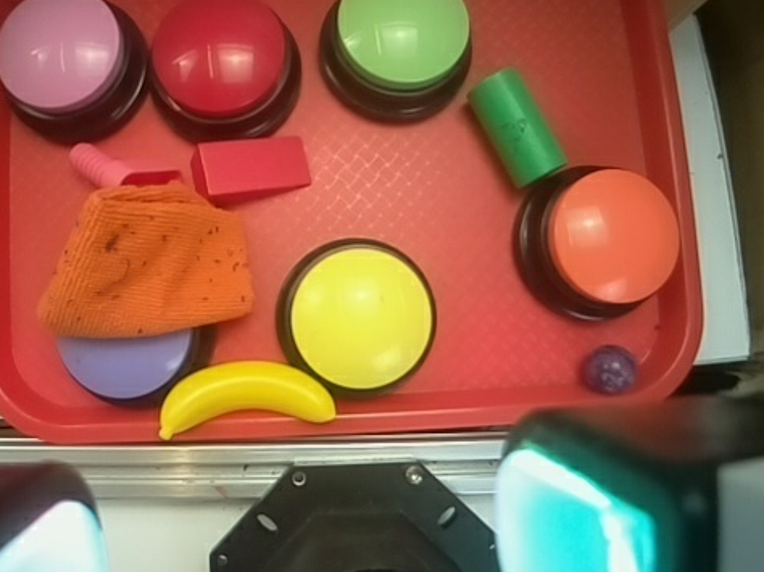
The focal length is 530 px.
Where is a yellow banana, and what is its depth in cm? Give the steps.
Pixel: (245, 395)
Endpoints: (163, 404), (323, 387)
Size in the image = √((323 − 163)² + (404 − 387)²) = 161 px
Real size ≈ 8.4 cm
Depth = focal length × real size / size in the image = 530 × 8.4 / 161 = 27.7 cm
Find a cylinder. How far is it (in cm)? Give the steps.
Pixel: (516, 128)
Endpoints: (488, 78), (544, 178)
Size in the image = √((544 − 488)² + (178 − 78)²) = 115 px
Real size ≈ 6.1 cm
Depth = focal length × real size / size in the image = 530 × 6.1 / 115 = 28.1 cm
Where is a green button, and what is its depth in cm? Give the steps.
Pixel: (402, 28)
Endpoints: (336, 29), (469, 29)
Size in the image = 469 − 336 = 133 px
Real size ≈ 7.1 cm
Depth = focal length × real size / size in the image = 530 × 7.1 / 133 = 28.3 cm
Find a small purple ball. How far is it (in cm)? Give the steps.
Pixel: (606, 373)
Endpoints: (581, 370), (637, 370)
Size in the image = 637 − 581 = 56 px
Real size ≈ 3.0 cm
Depth = focal length × real size / size in the image = 530 × 3.0 / 56 = 28.4 cm
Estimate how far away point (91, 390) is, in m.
0.273
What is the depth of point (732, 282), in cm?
31.0
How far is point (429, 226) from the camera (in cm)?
30.3
